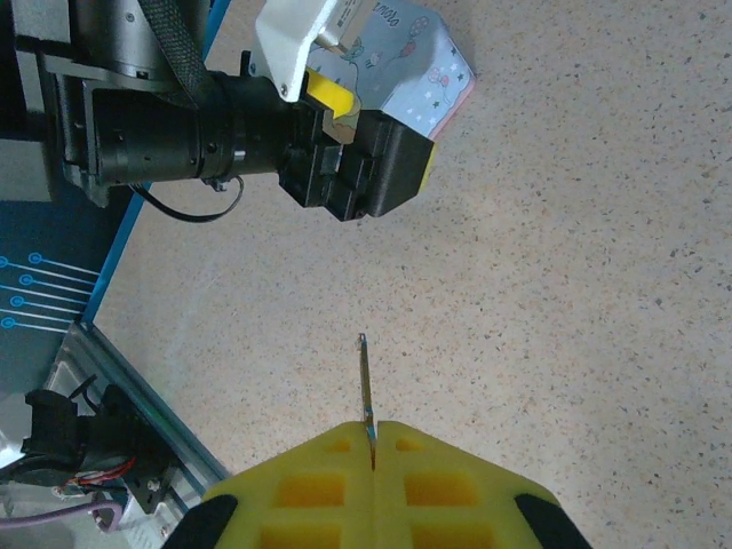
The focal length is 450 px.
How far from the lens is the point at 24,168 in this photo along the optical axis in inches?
7.49

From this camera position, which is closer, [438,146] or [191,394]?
[438,146]

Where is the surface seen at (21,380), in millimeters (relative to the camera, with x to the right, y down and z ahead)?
(-570, 166, 728)

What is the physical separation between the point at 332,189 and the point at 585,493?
0.240m

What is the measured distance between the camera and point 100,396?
62.6 cm

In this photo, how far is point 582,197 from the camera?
1.029 ft

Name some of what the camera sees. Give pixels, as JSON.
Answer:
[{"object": "key", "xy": [365, 383]}]

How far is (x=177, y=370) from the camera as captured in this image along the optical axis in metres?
0.543

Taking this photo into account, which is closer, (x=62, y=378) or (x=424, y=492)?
(x=424, y=492)

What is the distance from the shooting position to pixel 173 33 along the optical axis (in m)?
0.178

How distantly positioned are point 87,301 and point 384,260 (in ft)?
2.042

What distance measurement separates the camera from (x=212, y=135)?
233mm

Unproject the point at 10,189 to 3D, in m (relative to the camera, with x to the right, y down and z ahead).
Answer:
(-0.157, -0.039, 0.194)

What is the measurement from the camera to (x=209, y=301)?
54.1 centimetres

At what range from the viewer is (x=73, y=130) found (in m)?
0.198

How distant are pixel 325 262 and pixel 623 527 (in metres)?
0.311

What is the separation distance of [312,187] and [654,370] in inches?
9.06
